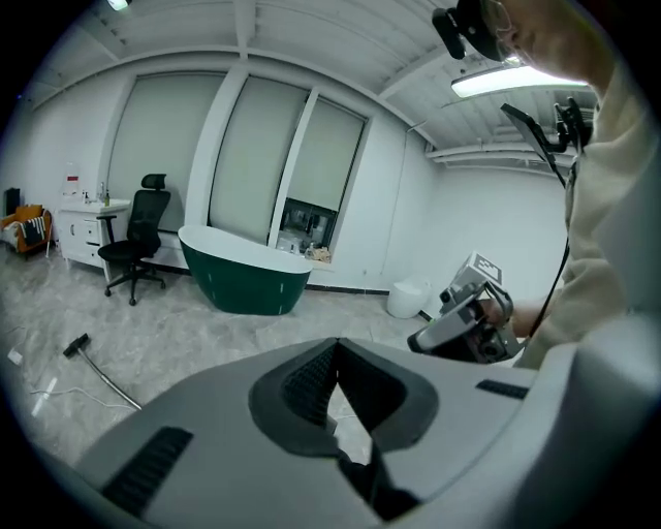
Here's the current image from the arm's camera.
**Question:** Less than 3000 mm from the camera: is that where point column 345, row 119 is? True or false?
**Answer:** True

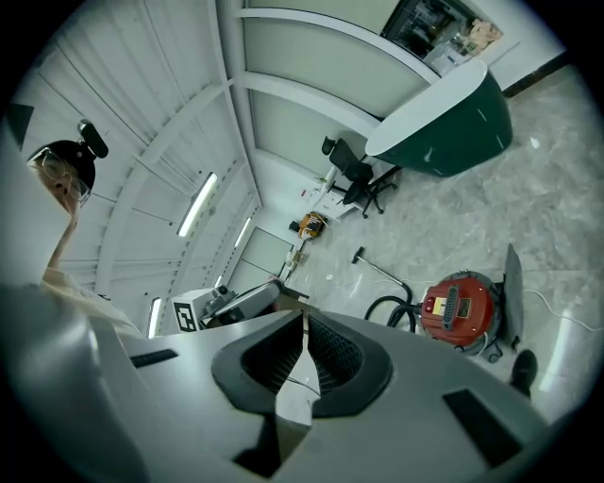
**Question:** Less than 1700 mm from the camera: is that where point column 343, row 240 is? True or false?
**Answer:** False

